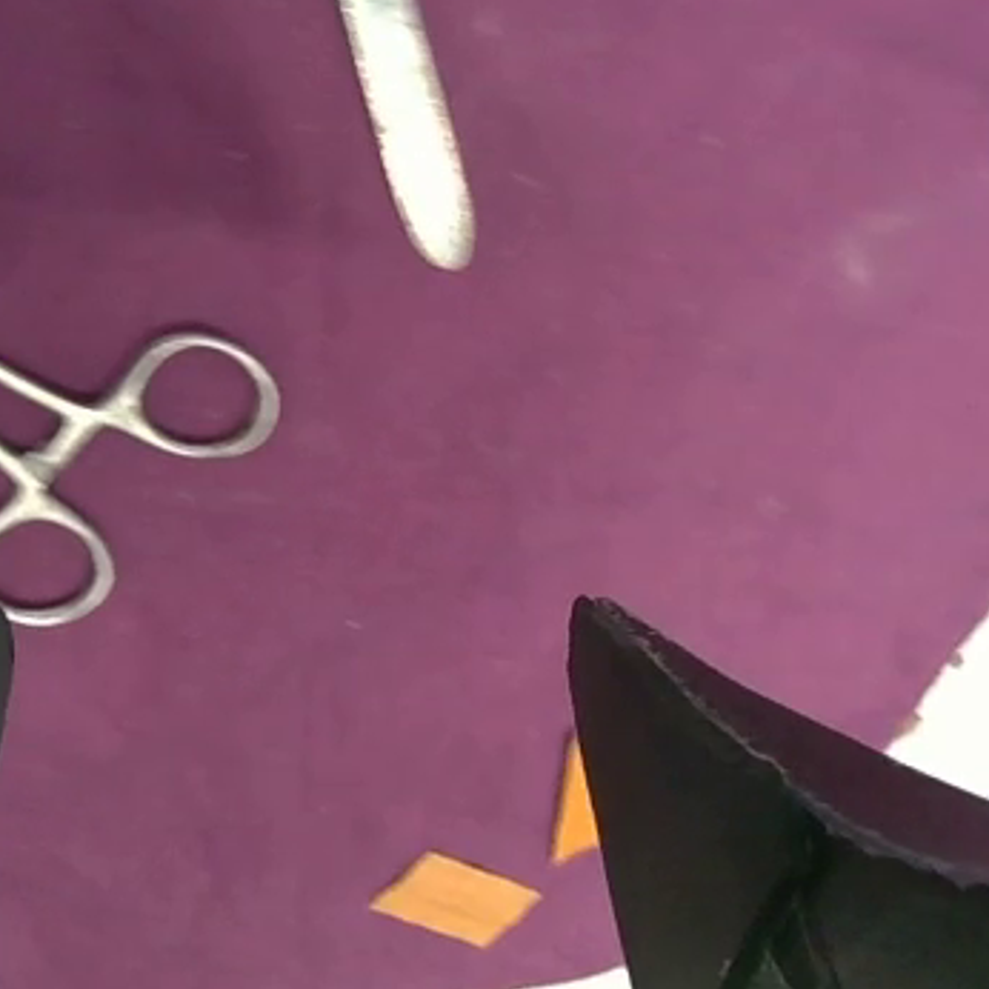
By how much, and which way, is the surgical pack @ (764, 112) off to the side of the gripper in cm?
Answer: 8.6 to the right
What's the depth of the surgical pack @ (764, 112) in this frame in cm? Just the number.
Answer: 20.9
